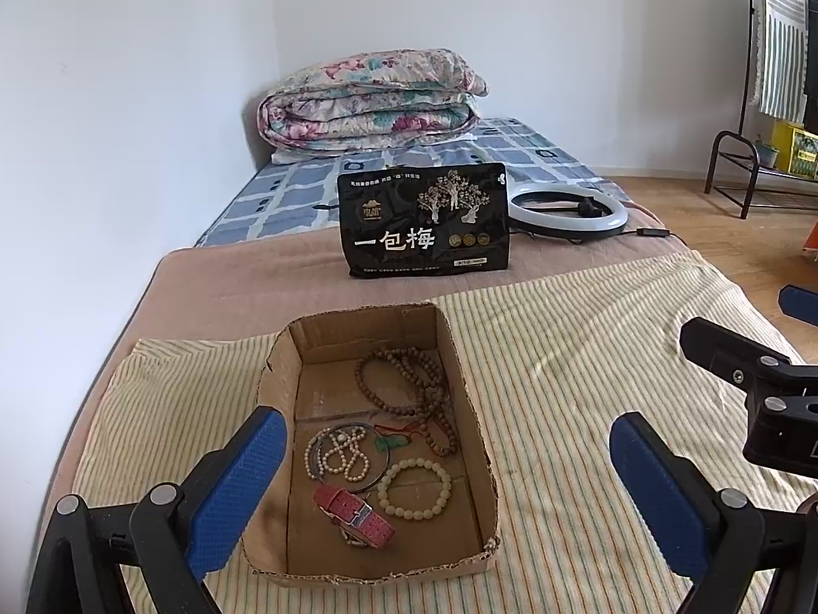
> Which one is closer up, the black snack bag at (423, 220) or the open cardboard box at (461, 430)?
Should be the open cardboard box.
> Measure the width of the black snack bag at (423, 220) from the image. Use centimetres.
Something like 15.2 centimetres.
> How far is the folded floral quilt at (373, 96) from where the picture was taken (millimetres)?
The depth is 1120 millimetres.
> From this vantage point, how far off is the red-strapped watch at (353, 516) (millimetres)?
225 millimetres or so.
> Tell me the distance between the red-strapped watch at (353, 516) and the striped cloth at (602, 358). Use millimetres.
I get 312 millimetres.
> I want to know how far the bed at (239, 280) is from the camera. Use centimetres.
57.5 centimetres or so.
